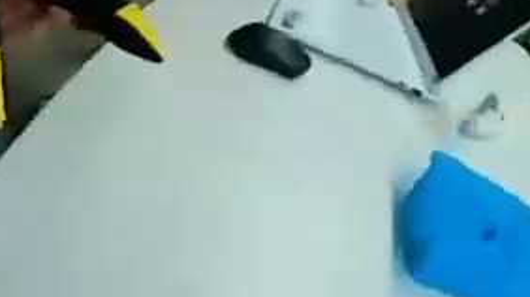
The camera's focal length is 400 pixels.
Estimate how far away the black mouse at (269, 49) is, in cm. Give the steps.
Physical span ~ 9.5 cm
Endpoints: (233, 31), (307, 68)
Span in pixels = sqrt((307 - 233)**2 + (68 - 31)**2) = 83 px
Distance = focal length * physical span / span in pixels = 400 * 9.5 / 83 = 45.8 cm
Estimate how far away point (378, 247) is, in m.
0.306
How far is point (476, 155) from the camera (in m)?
0.456
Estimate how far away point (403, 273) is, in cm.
29.5
